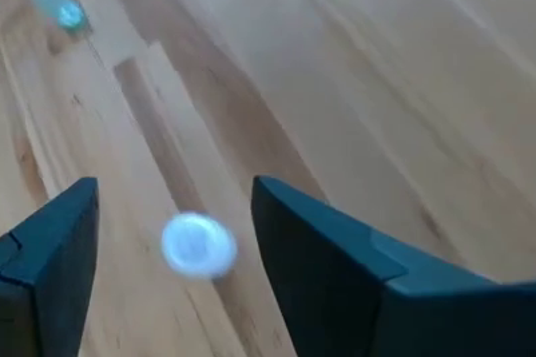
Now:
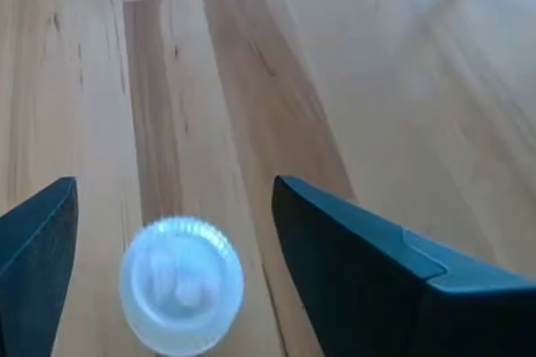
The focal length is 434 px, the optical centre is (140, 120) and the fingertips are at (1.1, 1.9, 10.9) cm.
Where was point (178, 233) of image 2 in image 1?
[186, 227]
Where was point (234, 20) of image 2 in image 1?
[186, 52]
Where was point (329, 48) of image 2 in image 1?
[254, 47]
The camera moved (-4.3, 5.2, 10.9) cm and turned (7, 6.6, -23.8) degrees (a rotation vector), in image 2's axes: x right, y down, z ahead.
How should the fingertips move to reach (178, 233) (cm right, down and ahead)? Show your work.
Same point in image 1: (186, 227)
Lens distortion: small
Corrected for the turn = (186, 227) rotated by (-7, -6.6, 23.8) degrees = (78, 283)
Shift in x = 78 - 178 = -100 px
Pixels from centre = 78 - 140 = -62 px
Depth = (focal length · move right - pixels from centre · move ahead) / shift = (434 · (-4.3) - (-62) · 10.9) / (-100) = (-1866.2 - (-675.8)) / (-100) = -1190.4 / (-100) = 11.9 cm
Right of the camera = (x - centre x) · depth / focal length = (178 - 140) · 11.9 / 434 = 1.0 cm
Down from the camera = (y - centre y) · depth / focal length = (233 - 120) · 11.9 / 434 = 3.1 cm
Offset = (right, down, depth) - fingertips = (1.0, 3.1, 11.9) - (1.1, 1.9, 10.9) = (-0.1, 1.2, 1.0) cm
Between the fingers? maybe
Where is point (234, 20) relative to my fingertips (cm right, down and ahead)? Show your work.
Same point in image 1: (186, 52)
Lens distortion: small
Corrected for the turn = (186, 52) rotated by (-7, -6.6, 23.8) degrees = (149, 118)
Shift in y = 118 - 20 = 98 px
Pixels from centre = 118 - 120 = -2 px
Depth = (focal length · move down - pixels from centre · move ahead) / shift = (434 · 5.2 - (-2) · 10.9) / 98 = (2256.8 - (-21.8)) / 98 = 2278.6 / 98 = 23.3 cm
Right of the camera = (x - centre x) · depth / focal length = (234 - 140) · 23.3 / 434 = 5.0 cm
Down from the camera = (y - centre y) · depth / focal length = (20 - 120) · 23.3 / 434 = -5.4 cm
Offset = (right, down, depth) - fingertips = (5.0, -5.4, 23.3) - (1.1, 1.9, 10.9) = (3.9, -7.3, 12.4) cm
Between the fingers? no
